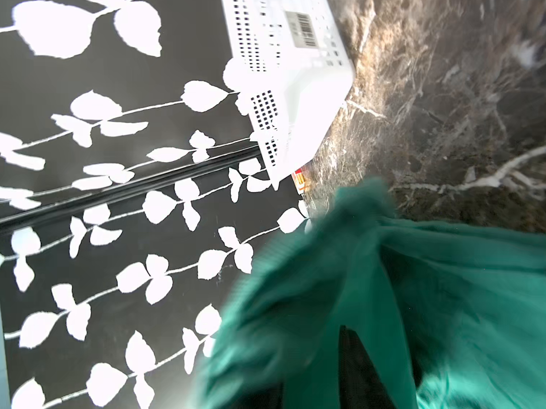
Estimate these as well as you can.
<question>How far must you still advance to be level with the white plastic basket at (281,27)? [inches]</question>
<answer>9.0 in</answer>
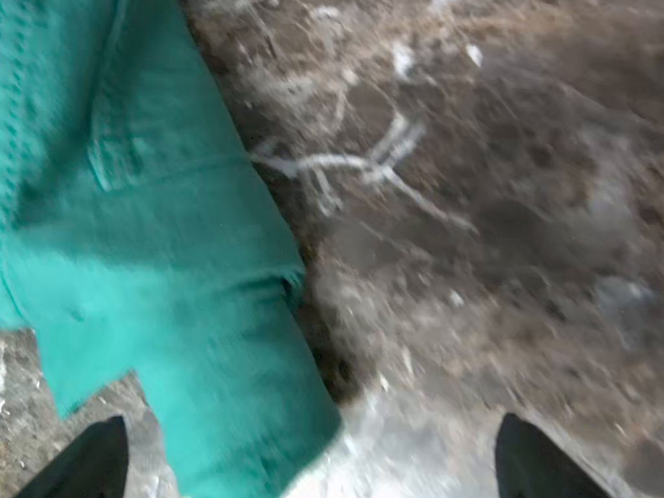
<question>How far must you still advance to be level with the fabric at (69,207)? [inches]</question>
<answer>2.7 in</answer>
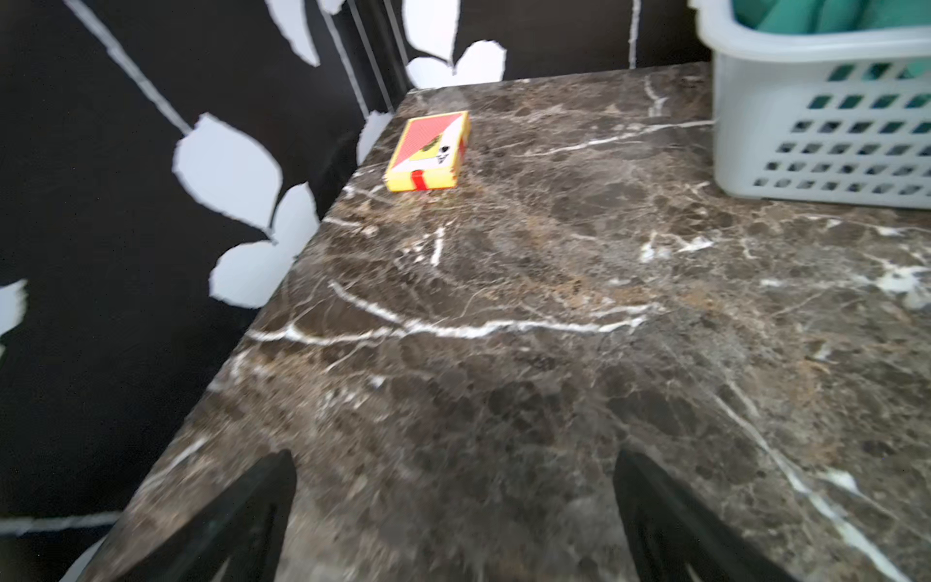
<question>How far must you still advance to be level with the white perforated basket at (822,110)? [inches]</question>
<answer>4.4 in</answer>
